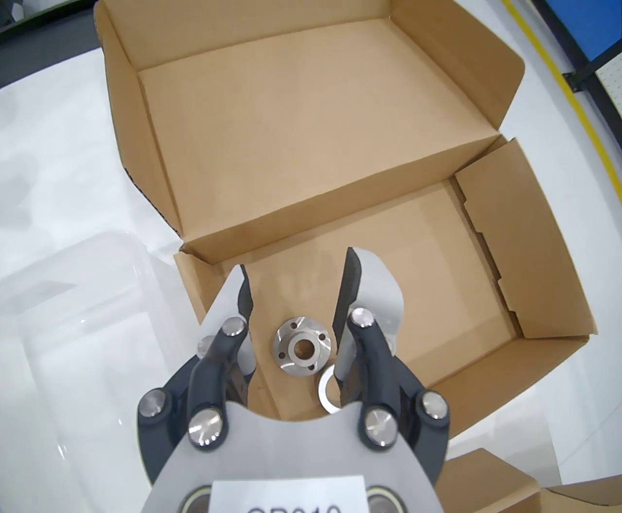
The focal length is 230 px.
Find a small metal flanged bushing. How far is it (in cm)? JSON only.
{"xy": [301, 350], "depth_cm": 22.4}
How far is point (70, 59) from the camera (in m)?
0.26
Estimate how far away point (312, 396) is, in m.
0.23
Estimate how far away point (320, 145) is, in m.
0.20
